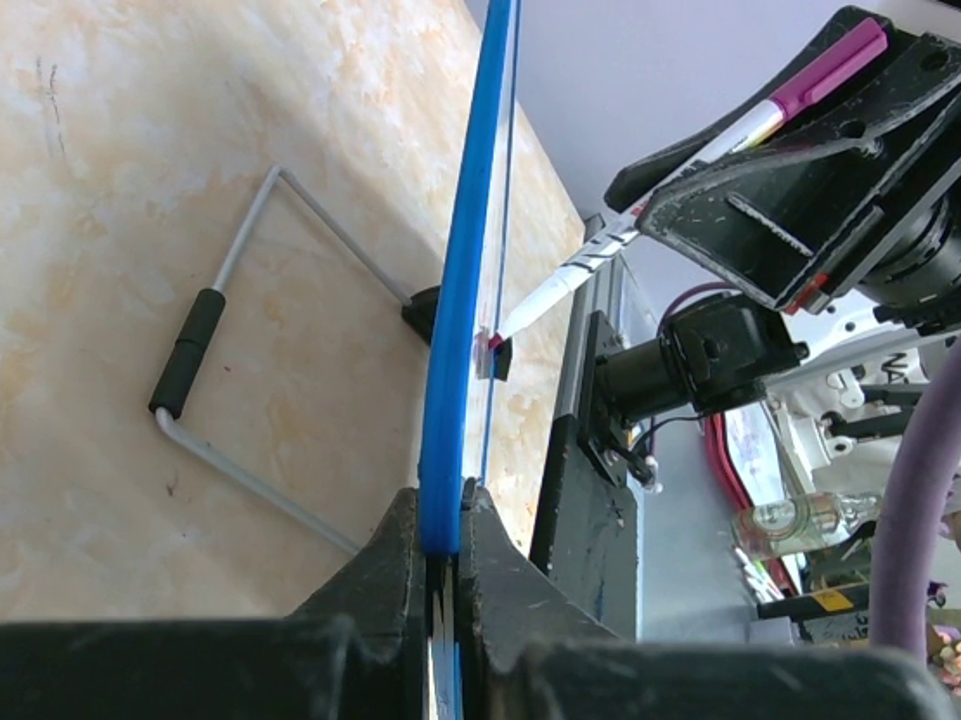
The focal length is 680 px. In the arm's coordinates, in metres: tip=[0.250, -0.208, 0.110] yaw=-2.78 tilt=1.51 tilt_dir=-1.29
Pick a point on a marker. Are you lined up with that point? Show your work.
Marker: at (840, 61)
Where the gripper would land, going straight down: (177, 598)
Error right in the picture: about 0.072 m
Error up in the picture: about 0.161 m
Picture right, in the arm's axes = (cos(yaw), sin(yaw)) = (cos(-2.78), sin(-2.78)) = (-0.935, -0.354)
Picture up, in the arm's axes = (-sin(yaw), cos(yaw)) = (0.354, -0.935)
Move = error right * picture right + error up * picture up = 0.072 * (-0.935, -0.354) + 0.161 * (0.354, -0.935) = (-0.010, -0.176) m
New position = tip + move = (0.250, -0.208) + (-0.010, -0.176) = (0.240, -0.384) m
Length of the move = sqrt((-0.010)^2 + (-0.176)^2) = 0.176 m
Lined up (within 0.02 m)? 0.176 >= 0.02, so no
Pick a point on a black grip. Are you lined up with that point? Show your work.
Black grip: at (172, 393)
Where the gripper would land, going straight down: (177, 598)
Error right in the picture: about -0.022 m
Error up in the picture: about 0.061 m
Picture right, in the arm's axes = (cos(yaw), sin(yaw)) = (cos(-2.78), sin(-2.78)) = (-0.935, -0.354)
Picture up, in the arm's axes = (-sin(yaw), cos(yaw)) = (0.354, -0.935)
Move = error right * picture right + error up * picture up = -0.022 * (-0.935, -0.354) + 0.061 * (0.354, -0.935) = (0.042, -0.049) m
New position = tip + move = (0.250, -0.208) + (0.042, -0.049) = (0.292, -0.257) m
Length of the move = sqrt(0.042^2 + (-0.049)^2) = 0.065 m
Lined up (within 0.02 m)? 0.065 >= 0.02, so no
